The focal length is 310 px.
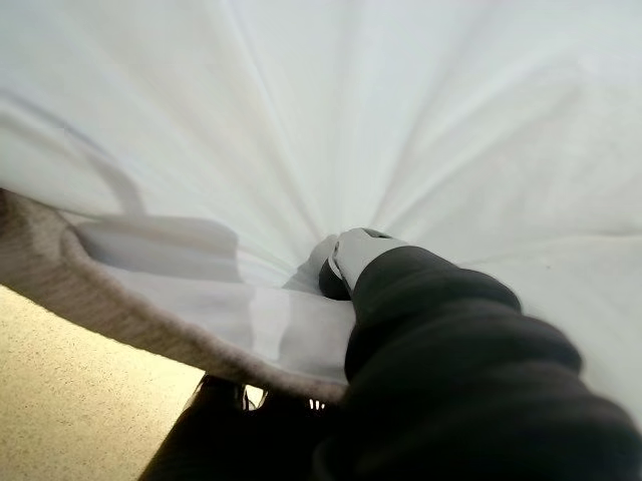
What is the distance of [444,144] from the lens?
0.555 feet

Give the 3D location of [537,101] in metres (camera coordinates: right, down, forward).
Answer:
(0.119, -0.077, 0.169)

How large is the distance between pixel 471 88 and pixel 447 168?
0.137 feet

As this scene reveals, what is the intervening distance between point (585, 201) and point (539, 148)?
41 mm

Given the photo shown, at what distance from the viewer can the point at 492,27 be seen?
155mm

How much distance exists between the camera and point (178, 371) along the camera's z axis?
378 mm

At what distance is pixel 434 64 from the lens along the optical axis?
15.7 centimetres

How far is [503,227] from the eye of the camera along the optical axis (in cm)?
18.2

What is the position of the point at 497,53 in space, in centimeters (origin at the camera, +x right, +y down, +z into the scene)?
(9.2, -9.8, 15.9)

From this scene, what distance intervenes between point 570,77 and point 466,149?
7.8 cm

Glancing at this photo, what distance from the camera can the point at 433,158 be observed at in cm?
17.0

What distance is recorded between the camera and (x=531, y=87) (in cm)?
16.8

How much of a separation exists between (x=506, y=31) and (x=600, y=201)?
108 millimetres

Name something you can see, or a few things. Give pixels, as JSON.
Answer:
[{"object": "duvet", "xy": [301, 120]}]

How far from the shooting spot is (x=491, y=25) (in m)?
0.15
